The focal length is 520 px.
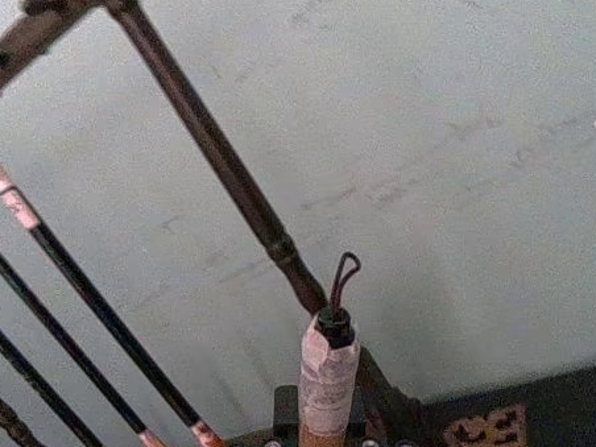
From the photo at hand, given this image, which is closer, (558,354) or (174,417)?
(558,354)

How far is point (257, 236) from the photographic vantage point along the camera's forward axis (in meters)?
0.232

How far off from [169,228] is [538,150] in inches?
10.19

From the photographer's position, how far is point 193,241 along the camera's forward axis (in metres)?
0.395

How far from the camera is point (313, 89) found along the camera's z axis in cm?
31.4

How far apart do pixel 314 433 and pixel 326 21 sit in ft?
0.754

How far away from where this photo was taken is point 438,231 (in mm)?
336

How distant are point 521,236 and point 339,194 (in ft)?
0.383

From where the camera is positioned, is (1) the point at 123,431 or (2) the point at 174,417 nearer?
(2) the point at 174,417

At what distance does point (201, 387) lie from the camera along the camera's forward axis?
472 millimetres

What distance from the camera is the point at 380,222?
0.344m

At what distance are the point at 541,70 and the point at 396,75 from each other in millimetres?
76

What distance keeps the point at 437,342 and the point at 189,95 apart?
0.853ft

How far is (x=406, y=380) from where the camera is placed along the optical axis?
15.82 inches

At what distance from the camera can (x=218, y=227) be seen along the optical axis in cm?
38.2

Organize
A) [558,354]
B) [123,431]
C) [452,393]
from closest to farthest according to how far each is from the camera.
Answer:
1. [558,354]
2. [452,393]
3. [123,431]

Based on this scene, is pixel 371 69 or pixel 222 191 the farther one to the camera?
pixel 222 191

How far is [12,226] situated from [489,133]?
38.5 centimetres

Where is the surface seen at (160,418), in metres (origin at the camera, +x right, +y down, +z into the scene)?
(-0.137, 0.194, 0.507)

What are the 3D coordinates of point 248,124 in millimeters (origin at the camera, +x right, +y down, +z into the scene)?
(-32, -64, 336)

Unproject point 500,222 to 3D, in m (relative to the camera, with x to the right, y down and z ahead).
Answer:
(0.125, -0.001, 0.322)

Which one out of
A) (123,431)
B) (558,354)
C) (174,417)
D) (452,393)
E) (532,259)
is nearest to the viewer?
(532,259)

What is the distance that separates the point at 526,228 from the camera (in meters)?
0.319
